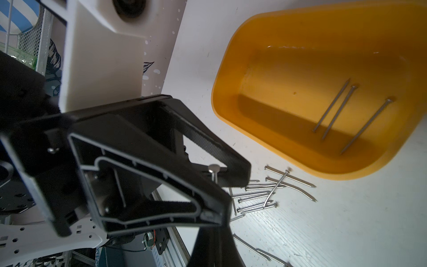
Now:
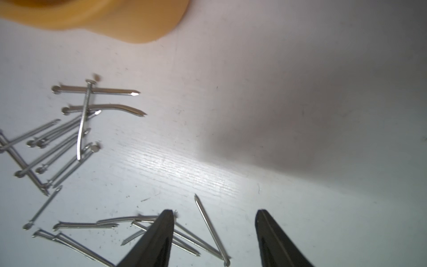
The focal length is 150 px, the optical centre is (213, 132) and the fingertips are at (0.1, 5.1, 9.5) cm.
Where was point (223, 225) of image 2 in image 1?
out of view
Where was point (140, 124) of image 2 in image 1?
[310, 204]
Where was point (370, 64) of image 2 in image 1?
out of view
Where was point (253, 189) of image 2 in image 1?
out of view
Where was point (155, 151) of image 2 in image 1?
[316, 226]
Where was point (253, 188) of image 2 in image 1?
out of view
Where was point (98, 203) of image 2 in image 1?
[262, 236]
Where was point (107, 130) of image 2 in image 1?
[286, 198]
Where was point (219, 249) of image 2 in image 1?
out of view
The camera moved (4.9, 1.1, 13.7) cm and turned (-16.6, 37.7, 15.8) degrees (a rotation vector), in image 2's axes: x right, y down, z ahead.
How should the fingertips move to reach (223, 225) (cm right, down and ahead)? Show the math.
In image 1: out of view, so can't triangulate
Estimated depth: about 14.3 cm
Right of the camera: about 0.9 cm
Down from the camera: about 8.3 cm
Offset = (right, down, depth) - fingertips = (0.9, 8.3, 14.3) - (0.1, 5.1, 9.5) = (0.8, 3.2, 4.8) cm
Is that point where the fingertips would close? no
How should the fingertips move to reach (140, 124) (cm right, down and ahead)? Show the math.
In image 1: (310, 204)
Lens distortion: small
Without the rotation = (310, 204) rotated by (16.6, -37.7, -15.8) degrees = (205, 138)
Disparity in x = 205 - 140 = 65 px
Pixels from centre = 205 - 213 = -8 px
Depth = (focal length * move right - pixels from centre * move ahead) / disparity = (150 * 4.9 - (-8) * 13.7) / 65 = (735 - (-109.6)) / 65 = 844.6 / 65 = 13.0 cm
Right of the camera = (x - centre x) * depth / focal length = (140 - 213) * 13.0 / 150 = -6.3 cm
Down from the camera = (y - centre y) * depth / focal length = (124 - 132) * 13.0 / 150 = -0.7 cm
Offset = (right, down, depth) - fingertips = (-6.3, -0.7, 13.0) - (0.1, 5.1, 9.5) = (-6.4, -5.8, 3.5) cm
Is that point where the fingertips would close? no
